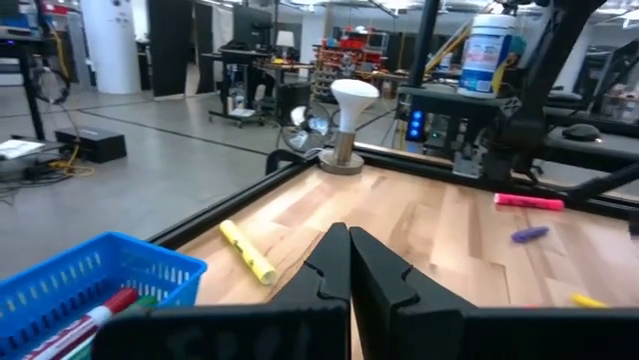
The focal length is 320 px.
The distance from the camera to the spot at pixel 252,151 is 3.3 m.
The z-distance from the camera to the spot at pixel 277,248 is 0.4 m.
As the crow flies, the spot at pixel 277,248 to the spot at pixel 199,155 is 2.9 m.
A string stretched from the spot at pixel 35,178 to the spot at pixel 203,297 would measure 2.8 m.
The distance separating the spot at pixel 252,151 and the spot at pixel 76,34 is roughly 3.6 m.
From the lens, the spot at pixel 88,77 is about 4.9 m away.
